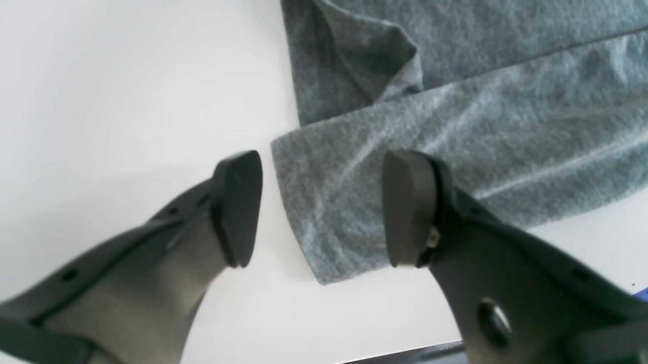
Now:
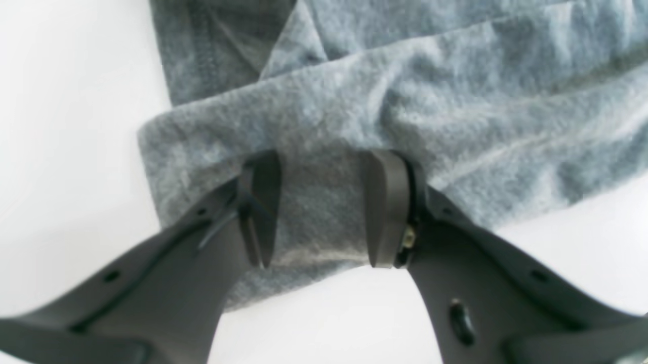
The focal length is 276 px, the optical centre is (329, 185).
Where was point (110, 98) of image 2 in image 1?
[252, 117]
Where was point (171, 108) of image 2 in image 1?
[300, 126]
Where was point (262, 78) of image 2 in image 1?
[377, 102]
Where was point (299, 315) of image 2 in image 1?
[388, 286]
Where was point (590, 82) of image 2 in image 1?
[642, 99]
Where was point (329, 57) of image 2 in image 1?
[427, 86]
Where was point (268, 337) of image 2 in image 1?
[362, 303]
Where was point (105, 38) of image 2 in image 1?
[251, 72]
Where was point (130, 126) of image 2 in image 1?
[267, 138]
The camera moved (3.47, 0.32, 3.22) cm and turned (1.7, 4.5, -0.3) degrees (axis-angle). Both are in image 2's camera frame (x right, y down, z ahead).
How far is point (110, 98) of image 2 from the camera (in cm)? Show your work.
Match in image 1: (252, 117)
Lens distortion: small
With the camera's turn undone = (252, 117) rotated by (-1.7, -4.5, 0.3) degrees = (229, 124)
Shift in x = 229 - 110 = 119 px
Pixels from centre = 229 - 329 = -100 px
Depth = (focal length * move right - pixels from centre * move ahead) / shift = (276 * 3.47 - (-100) * 3.22) / 119 = (957.72 - (-322)) / 119 = 1279.72 / 119 = 10.8 cm
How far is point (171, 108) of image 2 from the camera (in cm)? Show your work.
Match in image 1: (300, 126)
Lens distortion: small
With the camera's turn undone = (300, 126) rotated by (-1.7, -4.5, 0.3) degrees = (278, 134)
Shift in x = 278 - 171 = 107 px
Pixels from centre = 278 - 329 = -51 px
Depth = (focal length * move right - pixels from centre * move ahead) / shift = (276 * 3.47 - (-51) * 3.22) / 107 = (957.72 - (-164.22)) / 107 = 1121.94 / 107 = 10.5 cm
